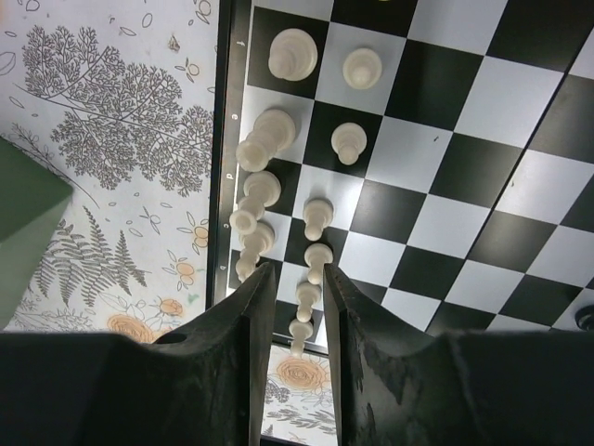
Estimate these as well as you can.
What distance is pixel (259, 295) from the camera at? 0.107 m
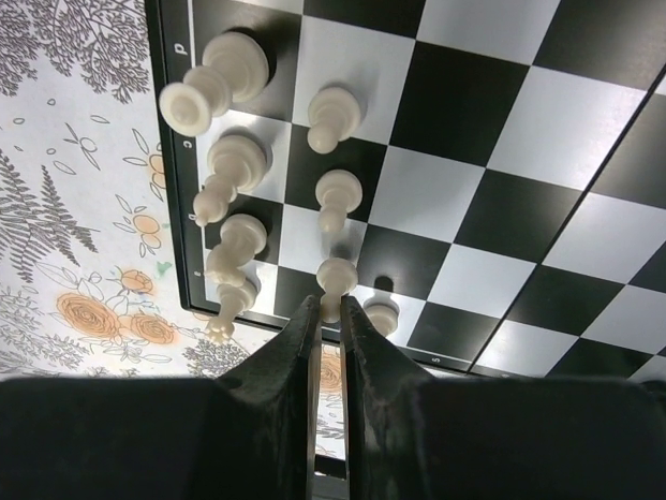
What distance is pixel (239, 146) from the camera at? 0.137 m
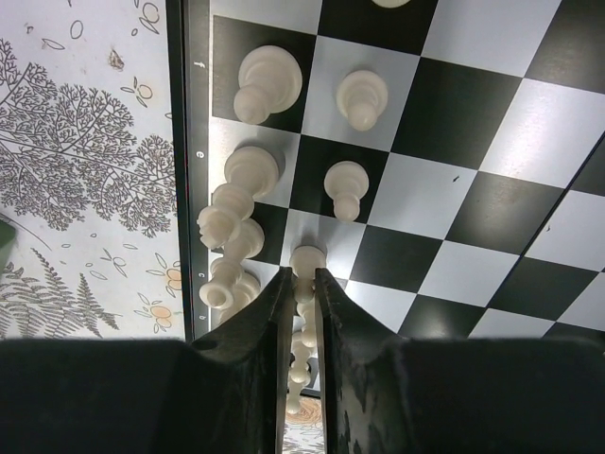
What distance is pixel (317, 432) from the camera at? 0.292 m
